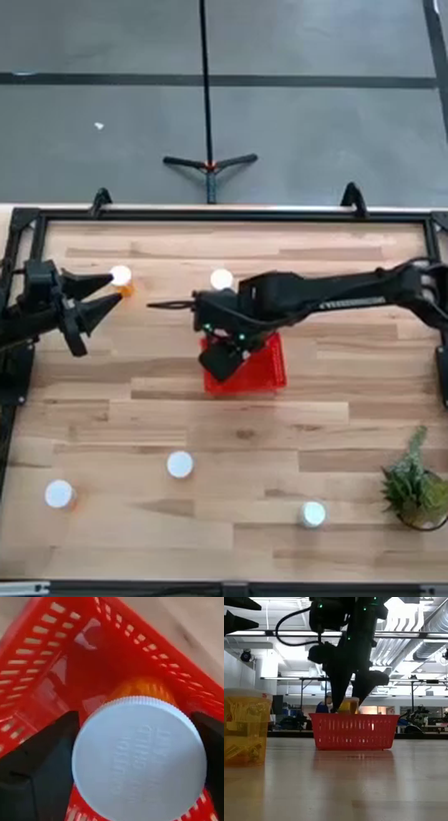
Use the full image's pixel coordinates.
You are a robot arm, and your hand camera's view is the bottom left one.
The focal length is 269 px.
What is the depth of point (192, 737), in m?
0.08
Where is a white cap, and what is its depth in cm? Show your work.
Location: (85, 760)
Edge pixels: (86, 801), (190, 720)
Size in pixels = √((190 − 86)² + (801 − 720)²) = 132 px
Real size ≈ 4.2 cm
Depth = focal length × real size ÷ size in pixels = 269 × 4.2 ÷ 132 = 8.6 cm
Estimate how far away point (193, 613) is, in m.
0.17
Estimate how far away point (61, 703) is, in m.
0.18
